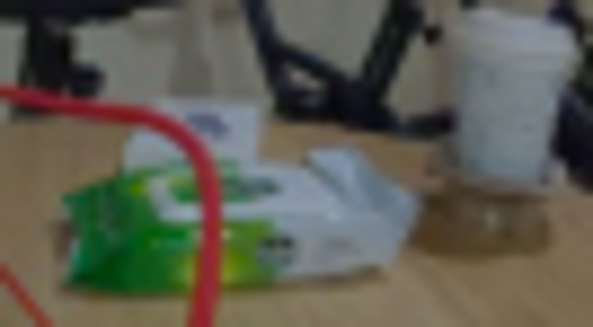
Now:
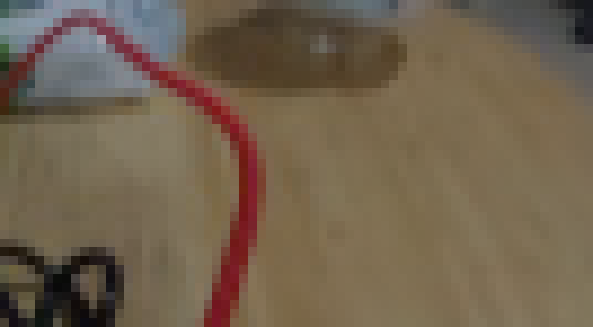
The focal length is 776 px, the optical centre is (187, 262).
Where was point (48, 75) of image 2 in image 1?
[307, 250]
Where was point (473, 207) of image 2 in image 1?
out of view
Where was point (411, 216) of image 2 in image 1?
out of view
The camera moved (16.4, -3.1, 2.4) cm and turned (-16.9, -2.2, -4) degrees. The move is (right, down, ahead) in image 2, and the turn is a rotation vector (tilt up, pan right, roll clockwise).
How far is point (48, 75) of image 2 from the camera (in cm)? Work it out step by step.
Same point in image 1: (307, 250)
Lens distortion: too large to triangulate
Depth by eye ≈ 39.7 cm
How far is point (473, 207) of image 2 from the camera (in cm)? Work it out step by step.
Same point in image 1: out of view, so can't triangulate
Depth by eye ≈ 36.8 cm
